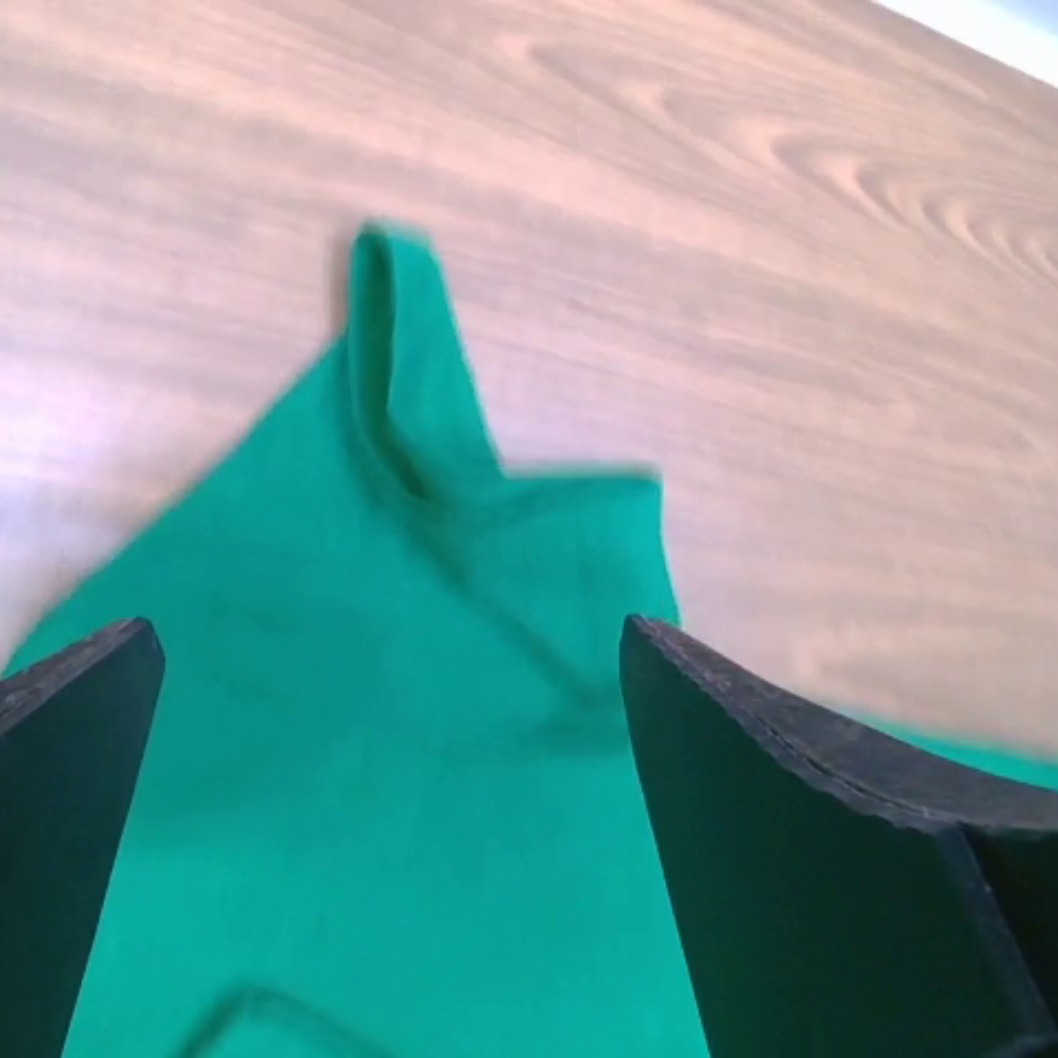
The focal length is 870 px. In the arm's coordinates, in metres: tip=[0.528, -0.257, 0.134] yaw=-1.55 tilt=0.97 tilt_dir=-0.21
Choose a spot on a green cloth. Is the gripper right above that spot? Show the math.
Green cloth: pixel (389, 854)
Where the gripper would land: (287, 613)
Offset right in the picture: about 0.031 m
Offset up in the picture: about -0.071 m
Picture right, in the arm's axes = (cos(yaw), sin(yaw)) = (cos(-1.55), sin(-1.55)) = (0.021, -1.000)
Picture up, in the arm's axes = (-sin(yaw), cos(yaw)) = (1.000, 0.021)
Move = offset right * picture right + offset up * picture up = 0.031 * (0.021, -1.000) + (-0.071) * (1.000, 0.021) = (-0.070, -0.032) m
Target = tip + move = (0.528, -0.257) + (-0.070, -0.032) = (0.458, -0.289) m
Length of the move = sqrt((-0.070)^2 + (-0.032)^2) = 0.077 m
Lined up (within 0.02 m)? 0.077 >= 0.02, so no
